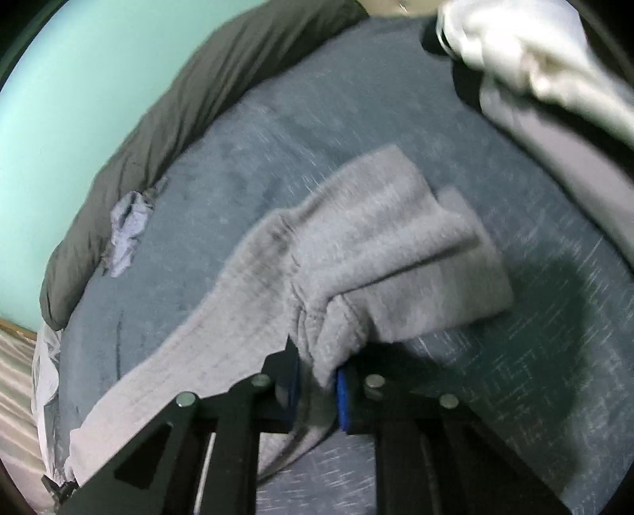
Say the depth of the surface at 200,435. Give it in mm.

63

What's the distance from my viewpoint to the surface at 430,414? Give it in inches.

2.4

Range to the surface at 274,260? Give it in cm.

16.2

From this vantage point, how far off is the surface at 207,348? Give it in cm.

17.1

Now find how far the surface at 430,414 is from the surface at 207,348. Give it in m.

0.164

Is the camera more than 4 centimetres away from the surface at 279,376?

Yes.

